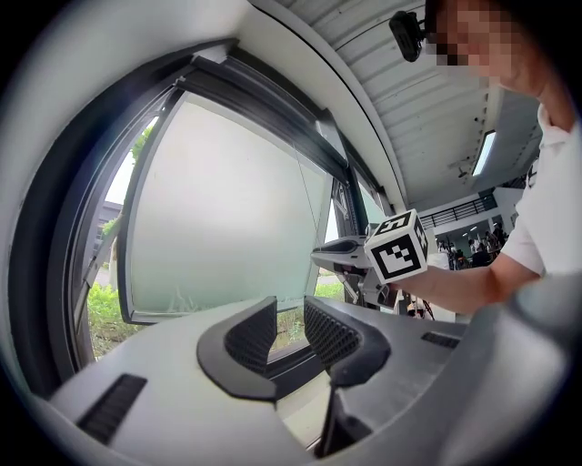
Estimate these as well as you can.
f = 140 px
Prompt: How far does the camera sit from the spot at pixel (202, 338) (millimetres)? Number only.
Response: 48

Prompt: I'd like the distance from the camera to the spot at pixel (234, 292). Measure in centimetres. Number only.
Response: 47.2

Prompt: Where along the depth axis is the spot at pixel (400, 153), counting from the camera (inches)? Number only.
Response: 63.4

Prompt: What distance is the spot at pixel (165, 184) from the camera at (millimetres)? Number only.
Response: 313

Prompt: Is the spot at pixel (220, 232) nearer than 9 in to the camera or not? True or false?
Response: False.

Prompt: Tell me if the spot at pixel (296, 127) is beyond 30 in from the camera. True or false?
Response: False.

